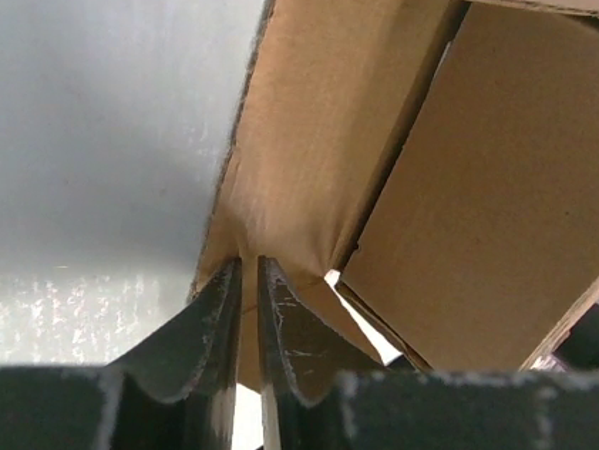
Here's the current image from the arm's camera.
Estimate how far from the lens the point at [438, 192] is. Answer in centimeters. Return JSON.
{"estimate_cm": 16.0}
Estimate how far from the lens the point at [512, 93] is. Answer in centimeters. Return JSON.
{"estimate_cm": 13.7}
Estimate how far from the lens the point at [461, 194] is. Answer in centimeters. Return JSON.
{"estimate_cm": 15.4}
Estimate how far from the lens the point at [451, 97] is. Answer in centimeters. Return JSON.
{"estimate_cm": 15.0}
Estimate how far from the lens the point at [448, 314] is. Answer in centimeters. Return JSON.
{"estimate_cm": 16.6}
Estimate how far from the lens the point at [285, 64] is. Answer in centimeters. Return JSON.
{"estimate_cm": 11.4}
